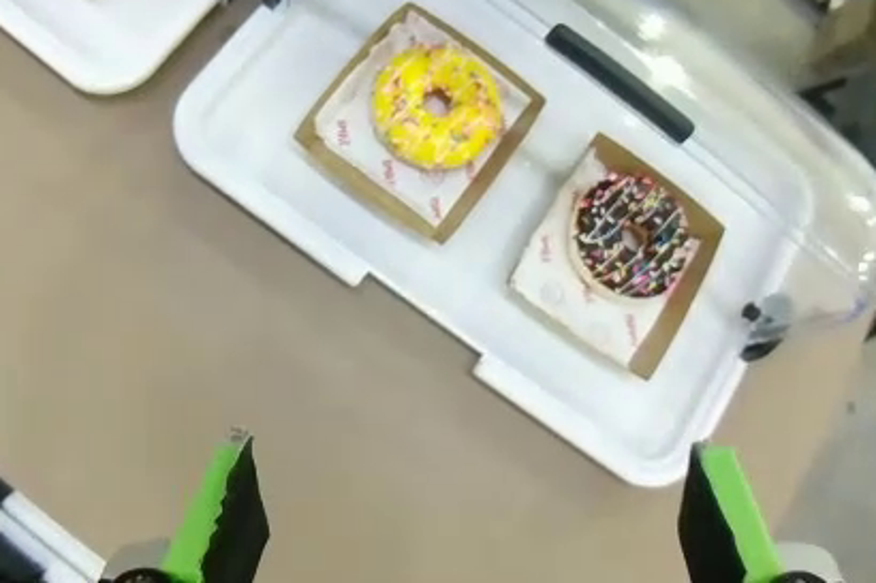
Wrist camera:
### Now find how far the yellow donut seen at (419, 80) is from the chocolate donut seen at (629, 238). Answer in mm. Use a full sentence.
Between the chocolate donut seen at (629, 238) and the yellow donut seen at (419, 80), the distance is 193 mm.

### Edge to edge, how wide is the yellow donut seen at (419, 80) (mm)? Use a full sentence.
Side to side, the width of the yellow donut seen at (419, 80) is about 93 mm.

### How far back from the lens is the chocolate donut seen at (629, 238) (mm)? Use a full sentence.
The distance from the camera to the chocolate donut seen at (629, 238) is 567 mm.

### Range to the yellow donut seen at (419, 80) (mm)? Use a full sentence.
The yellow donut seen at (419, 80) appears at a camera distance of 545 mm.

